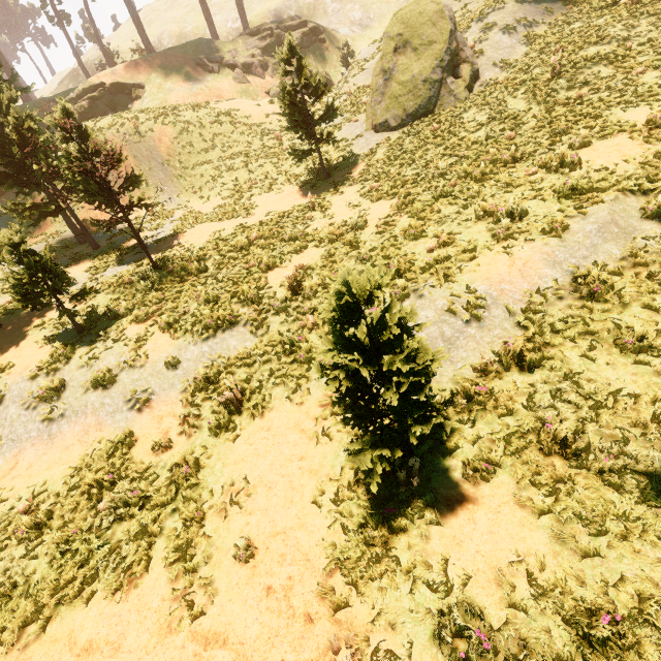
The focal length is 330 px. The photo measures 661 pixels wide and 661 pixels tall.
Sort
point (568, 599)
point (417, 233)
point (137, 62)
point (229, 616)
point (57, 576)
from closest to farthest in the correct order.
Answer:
1. point (568, 599)
2. point (229, 616)
3. point (57, 576)
4. point (417, 233)
5. point (137, 62)

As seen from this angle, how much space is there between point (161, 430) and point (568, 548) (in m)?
8.24

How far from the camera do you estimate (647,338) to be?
537 cm

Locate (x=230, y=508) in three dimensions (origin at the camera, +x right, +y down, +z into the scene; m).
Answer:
(-1.84, 3.30, 6.11)

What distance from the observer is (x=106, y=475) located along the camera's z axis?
24.0 ft

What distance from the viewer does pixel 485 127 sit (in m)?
13.2

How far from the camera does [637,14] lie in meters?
13.2

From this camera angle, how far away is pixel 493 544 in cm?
432

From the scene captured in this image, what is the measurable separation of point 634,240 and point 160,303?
521 inches

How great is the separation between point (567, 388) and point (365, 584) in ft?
14.1

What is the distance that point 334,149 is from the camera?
1994cm

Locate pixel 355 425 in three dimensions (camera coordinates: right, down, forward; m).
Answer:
(0.41, 1.53, 5.34)

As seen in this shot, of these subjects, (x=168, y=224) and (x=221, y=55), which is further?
(x=221, y=55)

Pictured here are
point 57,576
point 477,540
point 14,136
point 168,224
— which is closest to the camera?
point 477,540

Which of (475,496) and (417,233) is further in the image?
(417,233)

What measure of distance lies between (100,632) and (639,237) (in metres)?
11.8

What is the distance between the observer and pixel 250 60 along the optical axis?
3500cm

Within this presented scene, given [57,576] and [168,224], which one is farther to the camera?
[168,224]

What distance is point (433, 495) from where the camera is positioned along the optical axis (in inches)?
196

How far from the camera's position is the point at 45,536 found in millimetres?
6668

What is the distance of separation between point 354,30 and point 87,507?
178 feet

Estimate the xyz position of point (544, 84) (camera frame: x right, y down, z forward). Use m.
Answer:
(8.21, -9.44, 12.66)

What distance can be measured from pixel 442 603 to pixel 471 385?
3.34 metres
